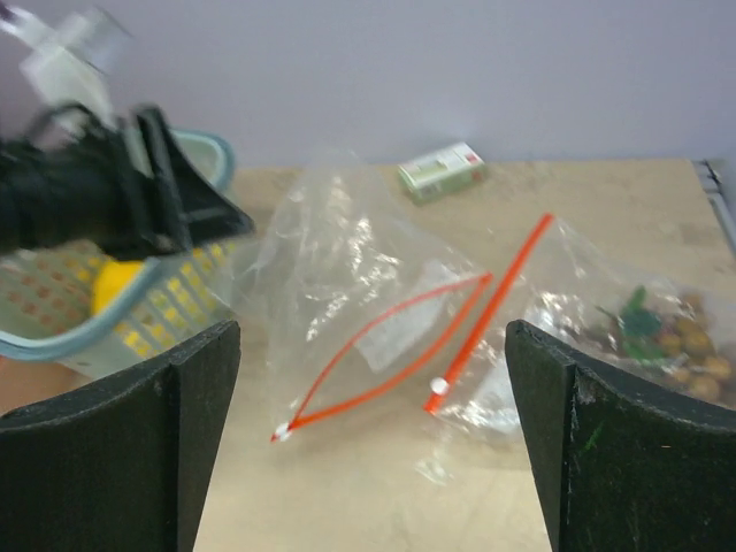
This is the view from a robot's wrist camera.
In a list sorted by increasing x-coordinate, would an object exactly at the image centre come before or after the basket seen at (167, 305)? Return JSON.
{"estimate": "after"}
Coming at the zip strip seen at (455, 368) from the side opposite the gripper: is that from the right or left in the image? Return JSON.
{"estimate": "right"}
